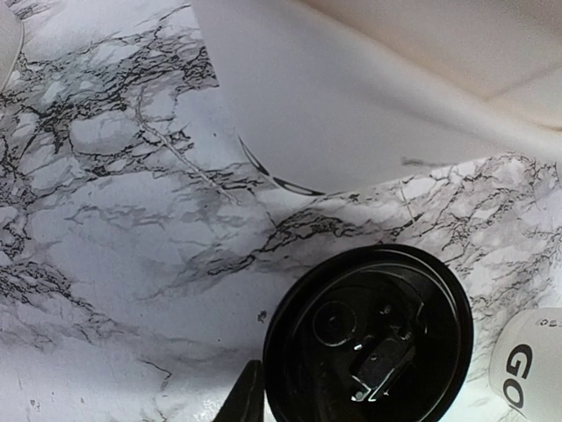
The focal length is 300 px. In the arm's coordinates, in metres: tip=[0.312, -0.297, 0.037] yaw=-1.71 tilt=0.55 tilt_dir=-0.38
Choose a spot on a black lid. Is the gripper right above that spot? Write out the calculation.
Black lid: at (370, 338)
Going straight down, the gripper lands at: (286, 363)
Gap right in the picture: about 0.035 m
Gap up in the picture: about 0.005 m
Picture right, in the arm's axes = (cos(yaw), sin(yaw)) = (cos(-1.71), sin(-1.71)) = (-0.139, -0.990)
Picture up, in the arm's axes = (-sin(yaw), cos(yaw)) = (0.990, -0.139)
Move = gap right * picture right + gap up * picture up = 0.035 * (-0.139, -0.990) + 0.005 * (0.990, -0.139) = (0.000, -0.035) m
Target = tip + move = (0.312, -0.297) + (0.000, -0.035) = (0.312, -0.332) m
Length of the move = sqrt(0.000^2 + (-0.035)^2) = 0.035 m
Lined up (within 0.02 m)? 0.035 >= 0.02, so no
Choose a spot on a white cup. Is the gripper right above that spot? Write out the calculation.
White cup: at (525, 367)
Going straight down, the gripper lands at: (286, 363)
Gap right in the picture: about 0.122 m
Gap up in the picture: about -0.025 m
Picture right, in the arm's axes = (cos(yaw), sin(yaw)) = (cos(-1.71), sin(-1.71)) = (-0.139, -0.990)
Picture up, in the arm's axes = (-sin(yaw), cos(yaw)) = (0.990, -0.139)
Move = gap right * picture right + gap up * picture up = 0.122 * (-0.139, -0.990) + (-0.025) * (0.990, -0.139) = (-0.042, -0.117) m
Target = tip + move = (0.312, -0.297) + (-0.042, -0.117) = (0.270, -0.414) m
Length of the move = sqrt((-0.042)^2 + (-0.117)^2) = 0.124 m
Lined up (within 0.02 m)? 0.124 >= 0.02, so no
